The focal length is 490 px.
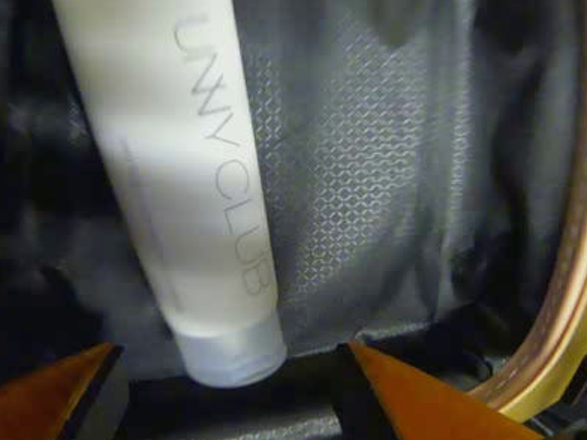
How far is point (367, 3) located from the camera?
0.161m

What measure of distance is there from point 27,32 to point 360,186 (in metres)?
0.139

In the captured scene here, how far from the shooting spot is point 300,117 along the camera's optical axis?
0.166 meters

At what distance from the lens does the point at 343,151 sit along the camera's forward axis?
17.8 centimetres

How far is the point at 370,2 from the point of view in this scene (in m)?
0.161

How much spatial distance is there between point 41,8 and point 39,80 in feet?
0.091

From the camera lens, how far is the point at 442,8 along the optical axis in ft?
0.564

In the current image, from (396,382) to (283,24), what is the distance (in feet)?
0.442

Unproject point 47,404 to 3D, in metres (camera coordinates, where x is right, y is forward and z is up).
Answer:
(-0.060, 0.101, -0.056)

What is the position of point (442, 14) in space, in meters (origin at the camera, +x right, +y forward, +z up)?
(0.064, 0.173, 0.094)

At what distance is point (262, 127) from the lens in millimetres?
162

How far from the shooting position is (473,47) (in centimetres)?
18.1

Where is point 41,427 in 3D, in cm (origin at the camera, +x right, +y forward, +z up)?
(-5.6, 9.0, -5.8)

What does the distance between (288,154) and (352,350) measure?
0.081 metres

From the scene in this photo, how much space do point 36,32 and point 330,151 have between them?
0.380ft

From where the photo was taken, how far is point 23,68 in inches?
5.13

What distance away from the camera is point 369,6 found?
0.161 meters
